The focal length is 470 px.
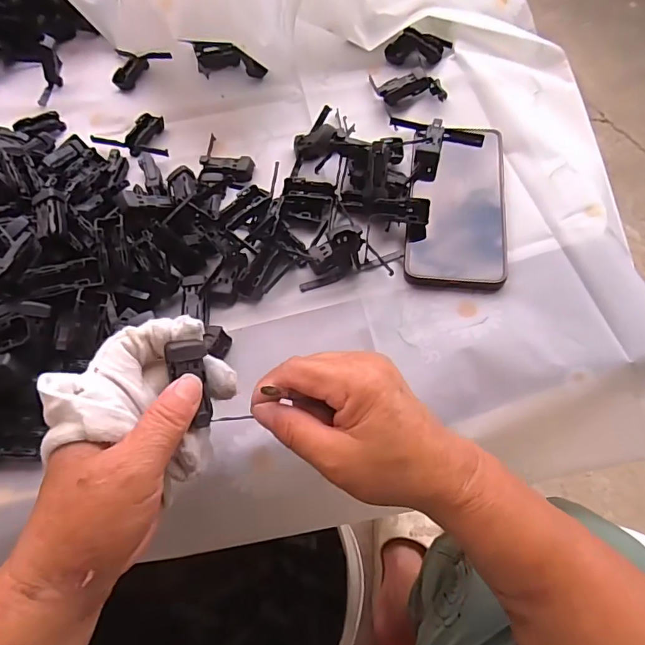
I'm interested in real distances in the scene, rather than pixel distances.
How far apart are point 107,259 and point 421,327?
0.238 m

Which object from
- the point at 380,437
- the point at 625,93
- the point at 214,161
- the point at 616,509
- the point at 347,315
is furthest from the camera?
the point at 625,93

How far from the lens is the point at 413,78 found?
44.7 cm

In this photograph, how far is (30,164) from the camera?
384 mm

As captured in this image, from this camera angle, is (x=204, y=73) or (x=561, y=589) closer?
(x=561, y=589)

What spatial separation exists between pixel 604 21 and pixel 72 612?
1.819m

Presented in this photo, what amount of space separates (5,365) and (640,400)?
1.365 feet

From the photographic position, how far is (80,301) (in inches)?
13.05

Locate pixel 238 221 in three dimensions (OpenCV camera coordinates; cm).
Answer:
(-6.4, -7.7, 36.1)

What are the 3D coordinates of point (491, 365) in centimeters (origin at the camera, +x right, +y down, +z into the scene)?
(11.8, 3.0, 32.9)

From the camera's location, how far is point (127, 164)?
0.450 m

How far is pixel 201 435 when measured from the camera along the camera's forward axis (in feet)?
0.851

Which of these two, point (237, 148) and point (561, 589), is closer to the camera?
point (561, 589)

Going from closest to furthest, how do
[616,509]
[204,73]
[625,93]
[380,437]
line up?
[380,437] → [204,73] → [616,509] → [625,93]

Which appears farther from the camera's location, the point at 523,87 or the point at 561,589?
the point at 523,87

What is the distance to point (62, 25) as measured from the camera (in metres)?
0.567

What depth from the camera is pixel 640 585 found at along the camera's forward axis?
0.823 ft

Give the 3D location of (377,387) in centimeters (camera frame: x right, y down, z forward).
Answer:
(2.8, 3.3, 23.8)

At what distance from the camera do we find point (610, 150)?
1.131 m

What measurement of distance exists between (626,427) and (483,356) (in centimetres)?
10.6

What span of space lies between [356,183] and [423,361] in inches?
6.74

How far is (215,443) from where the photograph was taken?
318mm

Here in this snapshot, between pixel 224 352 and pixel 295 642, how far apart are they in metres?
0.284
